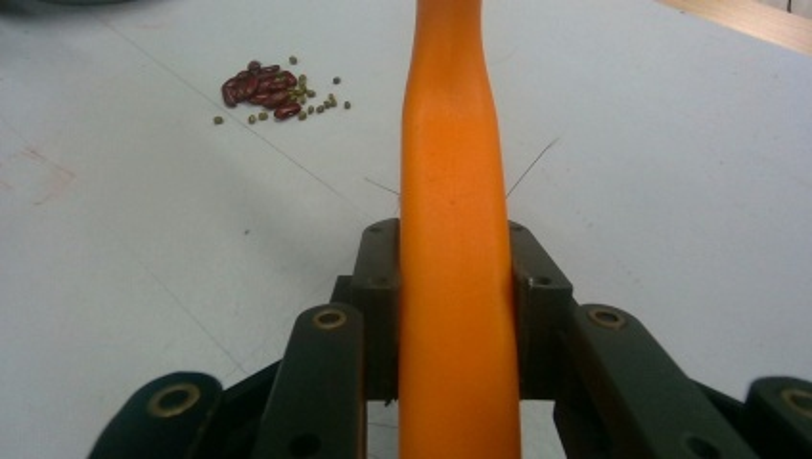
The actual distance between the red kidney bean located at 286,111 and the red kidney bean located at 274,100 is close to 1.1 centimetres.
